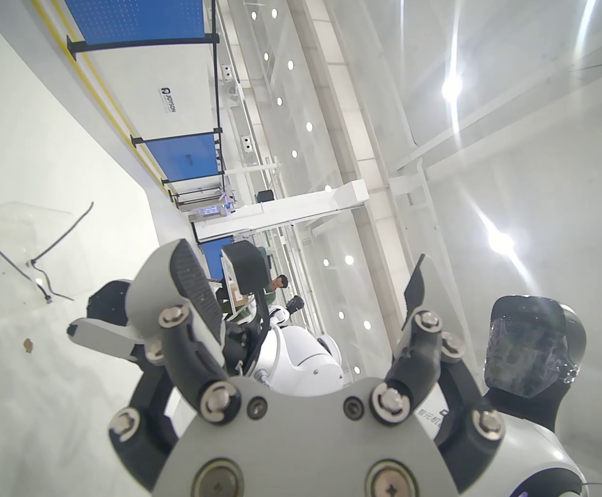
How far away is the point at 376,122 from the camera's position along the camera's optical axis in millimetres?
4891

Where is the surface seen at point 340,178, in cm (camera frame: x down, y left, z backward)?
(-167.0, -94.7, -543.3)

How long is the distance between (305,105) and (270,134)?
3.747ft

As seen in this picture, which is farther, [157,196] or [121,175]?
[157,196]

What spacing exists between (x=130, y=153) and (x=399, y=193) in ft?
15.66

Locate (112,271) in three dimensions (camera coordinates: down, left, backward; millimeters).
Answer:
(40, 330, -397)

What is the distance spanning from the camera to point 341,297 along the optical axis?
6.63 meters

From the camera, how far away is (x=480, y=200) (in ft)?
11.90

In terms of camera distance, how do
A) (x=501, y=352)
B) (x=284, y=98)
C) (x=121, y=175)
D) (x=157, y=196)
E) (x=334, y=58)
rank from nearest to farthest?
1. (x=501, y=352)
2. (x=121, y=175)
3. (x=157, y=196)
4. (x=334, y=58)
5. (x=284, y=98)

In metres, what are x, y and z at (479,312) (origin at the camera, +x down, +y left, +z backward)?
(1.164, -3.227, -3.981)

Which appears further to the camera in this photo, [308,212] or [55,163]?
[308,212]

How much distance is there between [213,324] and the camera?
0.323 ft

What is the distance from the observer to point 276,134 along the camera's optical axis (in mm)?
6064

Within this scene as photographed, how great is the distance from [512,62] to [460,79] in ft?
2.49

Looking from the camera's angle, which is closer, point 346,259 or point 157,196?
point 157,196

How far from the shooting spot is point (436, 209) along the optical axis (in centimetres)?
432.5

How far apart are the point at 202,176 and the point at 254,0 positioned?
14.350ft

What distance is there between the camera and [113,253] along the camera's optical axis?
41.9 cm

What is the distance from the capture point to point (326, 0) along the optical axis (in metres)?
4.81

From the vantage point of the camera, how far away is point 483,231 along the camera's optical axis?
3.68 metres

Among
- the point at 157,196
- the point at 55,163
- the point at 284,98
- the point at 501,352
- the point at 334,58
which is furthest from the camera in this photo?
the point at 284,98

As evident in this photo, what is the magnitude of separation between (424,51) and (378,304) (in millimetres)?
5235

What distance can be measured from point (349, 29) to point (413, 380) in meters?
6.76
